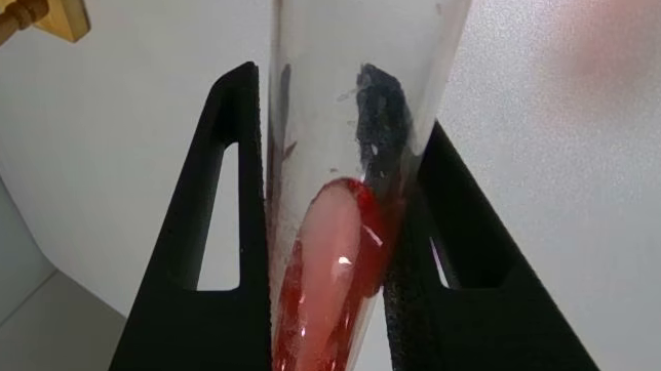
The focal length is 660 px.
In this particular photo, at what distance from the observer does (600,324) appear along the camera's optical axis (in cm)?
27.8

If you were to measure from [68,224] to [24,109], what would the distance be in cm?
15.1

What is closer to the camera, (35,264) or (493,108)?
(493,108)

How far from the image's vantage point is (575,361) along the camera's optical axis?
7.6 centimetres

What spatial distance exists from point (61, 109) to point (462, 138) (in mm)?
296

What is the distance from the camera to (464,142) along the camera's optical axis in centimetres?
25.0

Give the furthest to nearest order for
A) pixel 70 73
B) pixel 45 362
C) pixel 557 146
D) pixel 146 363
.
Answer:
1. pixel 45 362
2. pixel 70 73
3. pixel 557 146
4. pixel 146 363

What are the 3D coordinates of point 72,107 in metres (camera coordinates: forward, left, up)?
(0.418, 0.170, 0.051)

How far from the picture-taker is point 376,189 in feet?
0.30

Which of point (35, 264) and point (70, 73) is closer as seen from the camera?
point (70, 73)

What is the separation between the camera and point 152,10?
29.8 cm

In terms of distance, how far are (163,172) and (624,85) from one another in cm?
28.1

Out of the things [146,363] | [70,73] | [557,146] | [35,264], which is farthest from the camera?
[35,264]

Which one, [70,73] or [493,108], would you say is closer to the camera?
[493,108]

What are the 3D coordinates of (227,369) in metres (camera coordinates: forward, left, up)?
(0.073, 0.011, -0.020)

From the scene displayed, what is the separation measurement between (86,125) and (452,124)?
27.1 cm

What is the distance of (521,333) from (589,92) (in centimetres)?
14.7

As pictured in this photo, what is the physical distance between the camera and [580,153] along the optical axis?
22.5cm

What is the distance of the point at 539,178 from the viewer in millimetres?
242

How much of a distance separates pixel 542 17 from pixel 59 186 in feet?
1.47

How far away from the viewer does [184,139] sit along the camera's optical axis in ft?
1.19

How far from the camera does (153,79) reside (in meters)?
0.34

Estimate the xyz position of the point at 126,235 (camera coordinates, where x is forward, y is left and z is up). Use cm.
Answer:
(51.8, 16.2, -3.9)
